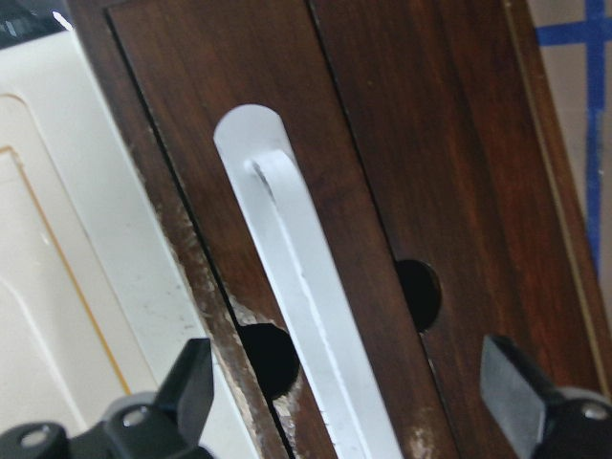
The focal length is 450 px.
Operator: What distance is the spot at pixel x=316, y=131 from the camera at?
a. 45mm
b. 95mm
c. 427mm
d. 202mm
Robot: d.
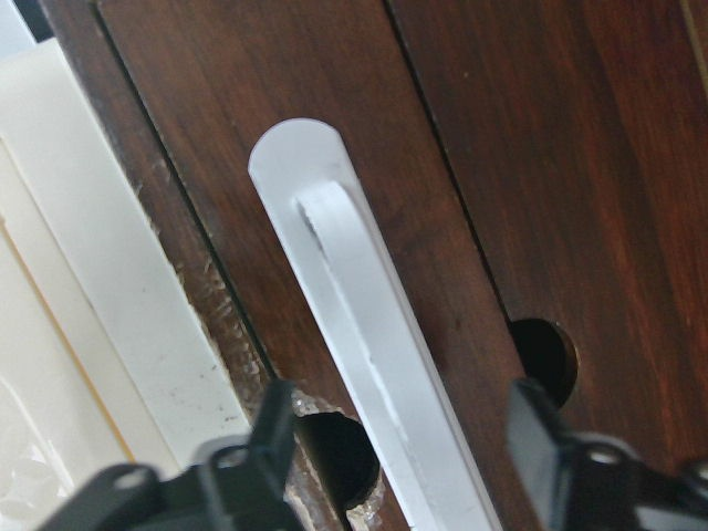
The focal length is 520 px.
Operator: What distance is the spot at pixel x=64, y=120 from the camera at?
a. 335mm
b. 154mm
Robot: b.
